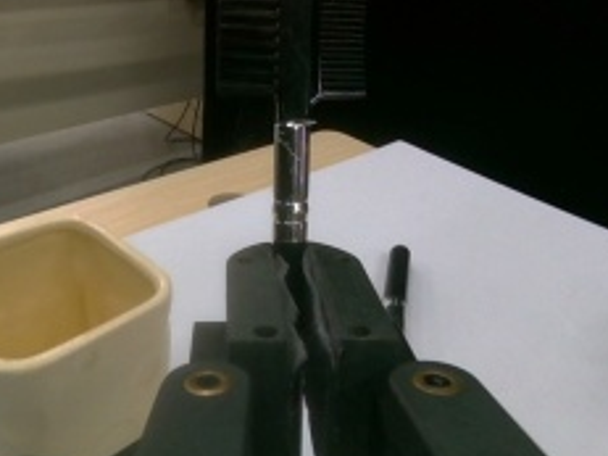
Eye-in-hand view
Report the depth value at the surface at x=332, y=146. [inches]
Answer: 27.9 inches
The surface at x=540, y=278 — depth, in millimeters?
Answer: 486 millimeters
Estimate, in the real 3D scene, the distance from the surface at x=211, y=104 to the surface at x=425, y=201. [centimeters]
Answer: 102.1 centimeters
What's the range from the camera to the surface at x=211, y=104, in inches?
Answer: 58.4 inches
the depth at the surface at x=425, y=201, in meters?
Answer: 0.575 meters
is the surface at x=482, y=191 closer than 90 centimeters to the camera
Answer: yes
